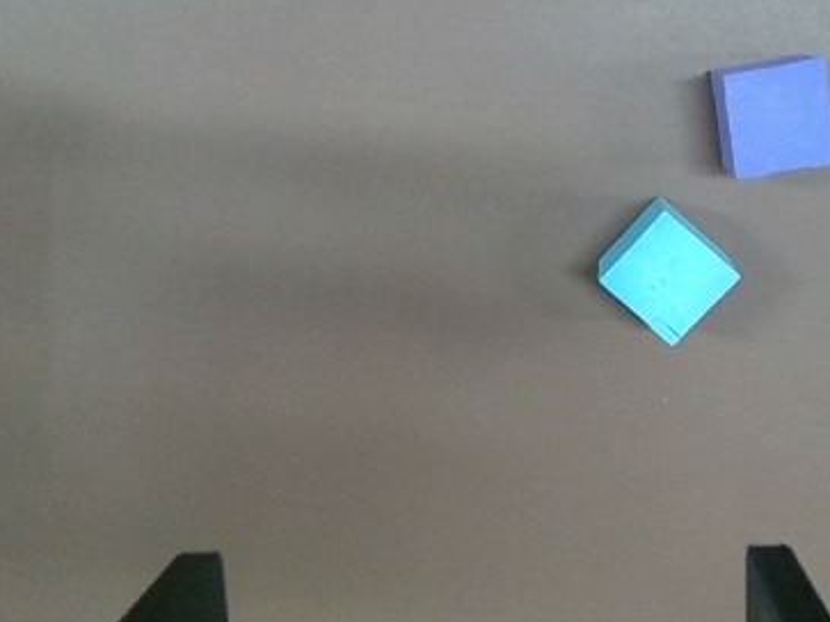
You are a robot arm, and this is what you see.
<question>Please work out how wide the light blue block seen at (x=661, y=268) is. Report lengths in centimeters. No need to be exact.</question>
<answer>7 centimeters.</answer>
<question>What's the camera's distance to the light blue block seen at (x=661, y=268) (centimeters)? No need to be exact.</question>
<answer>52 centimeters.</answer>
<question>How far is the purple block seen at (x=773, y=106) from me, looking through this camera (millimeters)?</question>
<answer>498 millimeters.</answer>
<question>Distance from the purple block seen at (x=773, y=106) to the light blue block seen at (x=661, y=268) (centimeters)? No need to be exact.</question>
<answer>11 centimeters.</answer>
